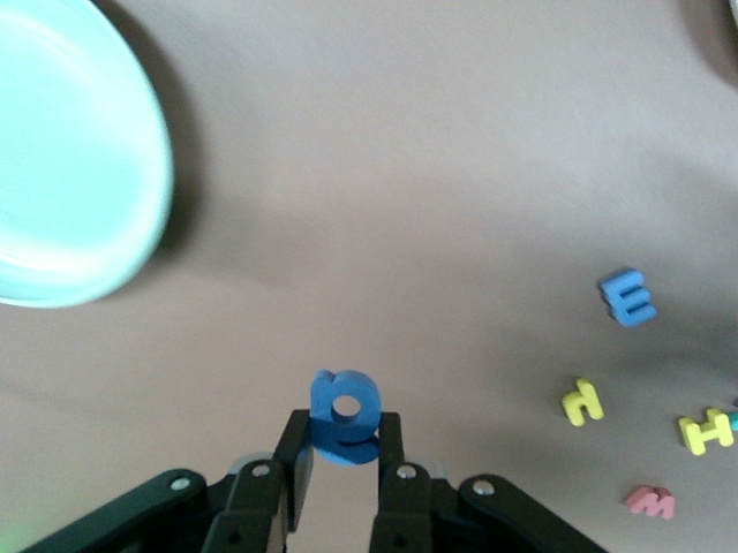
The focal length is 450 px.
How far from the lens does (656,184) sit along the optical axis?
0.886ft

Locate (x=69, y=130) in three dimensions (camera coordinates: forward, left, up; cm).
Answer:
(26.1, 17.8, 8.9)

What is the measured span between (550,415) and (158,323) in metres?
0.29

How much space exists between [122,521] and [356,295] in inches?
8.50

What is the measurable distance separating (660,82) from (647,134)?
0.091ft

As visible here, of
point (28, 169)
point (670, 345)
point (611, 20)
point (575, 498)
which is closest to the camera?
point (611, 20)

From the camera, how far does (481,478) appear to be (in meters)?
0.11

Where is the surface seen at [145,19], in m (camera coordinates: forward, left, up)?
(0.242, 0.124, 0.143)

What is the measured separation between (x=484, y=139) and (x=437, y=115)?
31 millimetres

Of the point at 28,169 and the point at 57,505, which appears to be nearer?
the point at 28,169

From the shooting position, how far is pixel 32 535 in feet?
1.31

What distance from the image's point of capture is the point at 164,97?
256 mm

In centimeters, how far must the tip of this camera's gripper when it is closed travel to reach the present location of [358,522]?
26.5

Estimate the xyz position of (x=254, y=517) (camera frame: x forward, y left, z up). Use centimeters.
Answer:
(9.2, 2.4, -4.9)

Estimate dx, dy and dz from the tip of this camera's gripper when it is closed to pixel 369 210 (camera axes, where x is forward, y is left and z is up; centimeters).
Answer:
(11.5, -0.8, 10.7)

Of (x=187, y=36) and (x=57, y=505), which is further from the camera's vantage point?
(x=57, y=505)

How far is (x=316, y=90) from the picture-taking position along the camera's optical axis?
0.25 meters

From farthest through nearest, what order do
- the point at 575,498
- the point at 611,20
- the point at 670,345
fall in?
the point at 575,498, the point at 670,345, the point at 611,20

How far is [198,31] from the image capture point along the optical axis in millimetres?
243

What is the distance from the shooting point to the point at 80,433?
0.35 metres

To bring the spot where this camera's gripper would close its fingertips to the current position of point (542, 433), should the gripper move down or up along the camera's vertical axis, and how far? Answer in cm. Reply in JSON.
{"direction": "down", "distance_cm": 5.5}

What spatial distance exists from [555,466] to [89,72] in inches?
16.45

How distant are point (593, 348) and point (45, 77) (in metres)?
0.38

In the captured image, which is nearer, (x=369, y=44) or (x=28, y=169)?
(x=369, y=44)

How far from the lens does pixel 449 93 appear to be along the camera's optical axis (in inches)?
9.97

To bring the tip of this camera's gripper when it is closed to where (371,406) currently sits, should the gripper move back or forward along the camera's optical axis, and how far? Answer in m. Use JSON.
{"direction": "back", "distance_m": 0.020}

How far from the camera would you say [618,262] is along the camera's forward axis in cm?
28.9
